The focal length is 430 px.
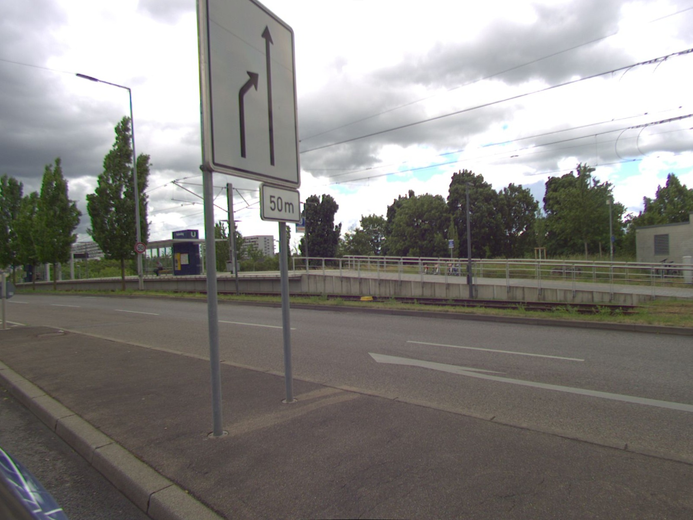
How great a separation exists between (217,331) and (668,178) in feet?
152

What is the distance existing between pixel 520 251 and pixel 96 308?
138 feet

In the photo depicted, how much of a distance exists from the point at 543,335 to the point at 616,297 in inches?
322

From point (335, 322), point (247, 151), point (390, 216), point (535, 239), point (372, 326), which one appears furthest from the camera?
point (390, 216)

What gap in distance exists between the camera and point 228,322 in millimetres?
11727

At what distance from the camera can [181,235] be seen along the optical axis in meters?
35.2

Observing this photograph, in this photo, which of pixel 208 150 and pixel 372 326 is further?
pixel 372 326

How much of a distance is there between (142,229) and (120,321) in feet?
51.0

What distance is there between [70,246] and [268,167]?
3571 cm

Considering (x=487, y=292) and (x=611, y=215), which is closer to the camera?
(x=487, y=292)

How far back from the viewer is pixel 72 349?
7527mm

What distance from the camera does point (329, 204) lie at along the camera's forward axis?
5756 cm

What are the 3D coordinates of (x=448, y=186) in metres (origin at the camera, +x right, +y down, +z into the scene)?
(10.95, -7.68, 45.92)

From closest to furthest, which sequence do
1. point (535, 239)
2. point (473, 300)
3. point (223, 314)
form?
point (223, 314) < point (473, 300) < point (535, 239)

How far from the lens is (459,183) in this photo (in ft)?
148

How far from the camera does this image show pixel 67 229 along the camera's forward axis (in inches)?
1322

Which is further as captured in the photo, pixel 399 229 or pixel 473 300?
pixel 399 229

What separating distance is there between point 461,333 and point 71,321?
11312 millimetres

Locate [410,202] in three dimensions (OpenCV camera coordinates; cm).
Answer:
(671, -582, 4467)

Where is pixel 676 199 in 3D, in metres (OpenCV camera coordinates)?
(30.99, -5.48, 39.49)

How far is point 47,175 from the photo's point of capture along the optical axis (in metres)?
33.3

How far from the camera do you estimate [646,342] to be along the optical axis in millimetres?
7369

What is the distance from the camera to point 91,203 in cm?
2594
